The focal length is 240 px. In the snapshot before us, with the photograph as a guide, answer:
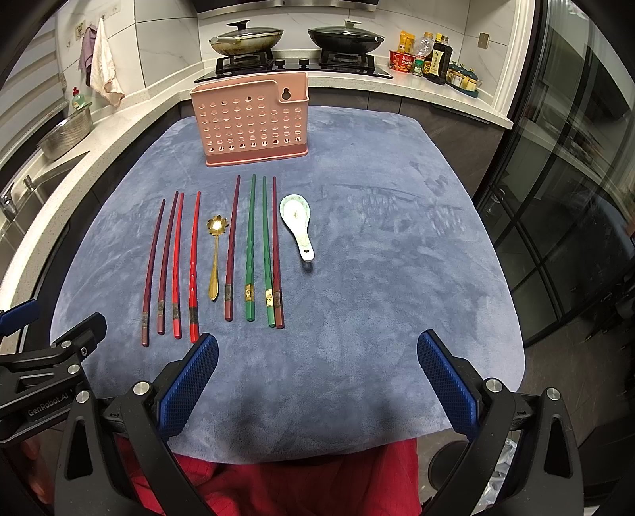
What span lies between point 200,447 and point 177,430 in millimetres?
158

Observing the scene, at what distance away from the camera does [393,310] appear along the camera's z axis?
24.8 centimetres

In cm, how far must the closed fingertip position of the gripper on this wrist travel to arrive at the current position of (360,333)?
11.6

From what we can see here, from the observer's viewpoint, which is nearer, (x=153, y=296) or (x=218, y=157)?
(x=153, y=296)

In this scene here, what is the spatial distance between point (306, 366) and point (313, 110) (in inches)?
23.06

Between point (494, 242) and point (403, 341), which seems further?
point (494, 242)

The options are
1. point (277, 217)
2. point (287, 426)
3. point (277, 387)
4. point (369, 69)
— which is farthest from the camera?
point (369, 69)

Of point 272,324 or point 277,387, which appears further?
point 272,324

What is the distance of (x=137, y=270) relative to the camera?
0.861 feet

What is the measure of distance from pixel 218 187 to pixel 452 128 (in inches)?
35.67

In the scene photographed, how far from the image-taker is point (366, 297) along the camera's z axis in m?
0.26

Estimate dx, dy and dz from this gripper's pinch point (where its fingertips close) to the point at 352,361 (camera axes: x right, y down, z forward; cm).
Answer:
(3.0, 5.2, 8.9)

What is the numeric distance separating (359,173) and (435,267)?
7.86 inches

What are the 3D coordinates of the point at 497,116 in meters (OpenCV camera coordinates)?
(0.728, -0.613, 0.659)

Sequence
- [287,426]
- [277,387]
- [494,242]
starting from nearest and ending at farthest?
[287,426], [277,387], [494,242]

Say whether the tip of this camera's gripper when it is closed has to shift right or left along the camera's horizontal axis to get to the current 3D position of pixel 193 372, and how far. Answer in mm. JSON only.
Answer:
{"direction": "left", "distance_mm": 52}

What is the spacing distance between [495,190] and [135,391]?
1.38 m

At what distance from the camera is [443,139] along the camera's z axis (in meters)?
0.81

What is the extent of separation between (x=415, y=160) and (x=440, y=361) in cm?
44.1

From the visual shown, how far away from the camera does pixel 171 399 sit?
6.3 cm

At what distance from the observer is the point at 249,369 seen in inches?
8.25

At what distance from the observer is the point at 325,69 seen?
2.258ft

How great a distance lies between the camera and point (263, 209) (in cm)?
32.1

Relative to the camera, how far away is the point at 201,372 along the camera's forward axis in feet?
0.30

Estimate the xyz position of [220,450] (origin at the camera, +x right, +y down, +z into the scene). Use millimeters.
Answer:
(-88, 165, 162)

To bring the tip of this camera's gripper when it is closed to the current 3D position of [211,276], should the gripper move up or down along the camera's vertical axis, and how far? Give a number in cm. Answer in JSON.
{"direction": "up", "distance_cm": 2.5}

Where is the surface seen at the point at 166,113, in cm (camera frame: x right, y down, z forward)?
(-50.5, -50.8, 57.8)
